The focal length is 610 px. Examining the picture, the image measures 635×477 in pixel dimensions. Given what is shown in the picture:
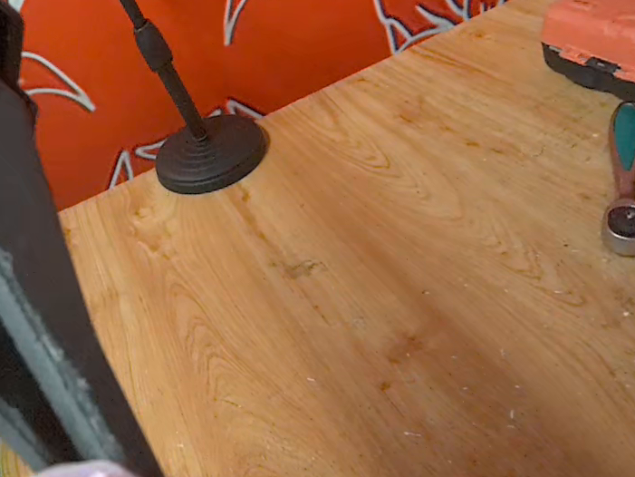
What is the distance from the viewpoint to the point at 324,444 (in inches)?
15.29

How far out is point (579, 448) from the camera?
0.376 meters

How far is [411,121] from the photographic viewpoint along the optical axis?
2.029 ft

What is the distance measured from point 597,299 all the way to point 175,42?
1.433 feet

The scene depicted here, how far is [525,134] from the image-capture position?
0.576 m

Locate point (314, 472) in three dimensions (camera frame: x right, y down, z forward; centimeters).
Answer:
(-0.6, 12.6, 37.6)

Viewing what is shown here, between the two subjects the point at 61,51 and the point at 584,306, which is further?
the point at 61,51

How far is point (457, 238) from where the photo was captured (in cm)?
50.1

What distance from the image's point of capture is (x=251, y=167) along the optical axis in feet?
1.995

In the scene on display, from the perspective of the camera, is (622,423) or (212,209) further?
(212,209)

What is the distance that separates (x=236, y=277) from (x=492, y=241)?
18.3 cm

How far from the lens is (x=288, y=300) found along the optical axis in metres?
0.476

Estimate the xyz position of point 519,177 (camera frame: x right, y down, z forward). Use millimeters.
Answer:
(142, -45, 540)

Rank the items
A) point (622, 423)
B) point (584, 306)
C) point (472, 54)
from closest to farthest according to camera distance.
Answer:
1. point (622, 423)
2. point (584, 306)
3. point (472, 54)

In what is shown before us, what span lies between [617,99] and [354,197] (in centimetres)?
21.7

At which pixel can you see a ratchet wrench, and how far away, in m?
[626,182], 0.504 m

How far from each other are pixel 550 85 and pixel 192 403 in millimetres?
412

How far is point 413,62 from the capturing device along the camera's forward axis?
0.699m
